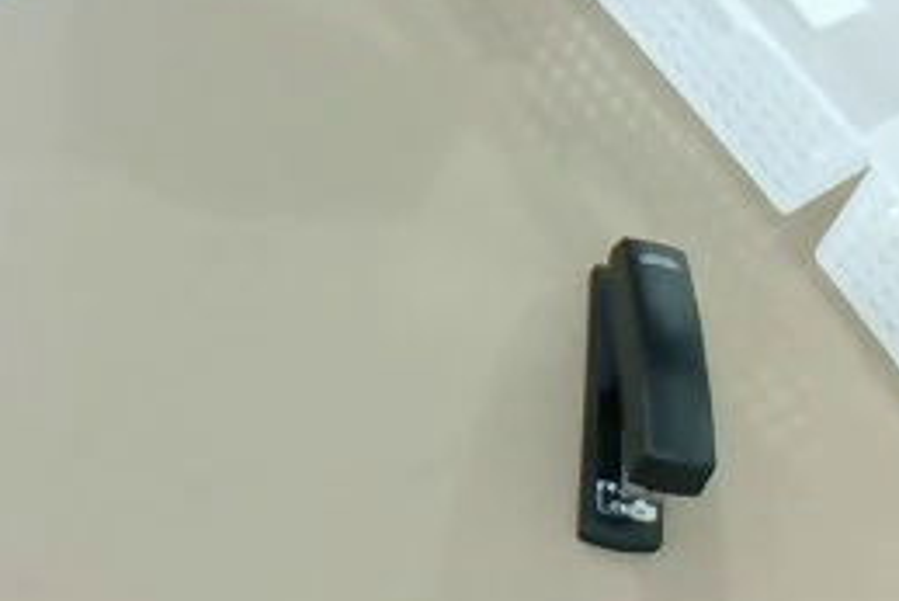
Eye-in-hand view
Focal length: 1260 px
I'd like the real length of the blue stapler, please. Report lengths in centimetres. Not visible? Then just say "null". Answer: null
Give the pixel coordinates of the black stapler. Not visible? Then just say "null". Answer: (650, 394)
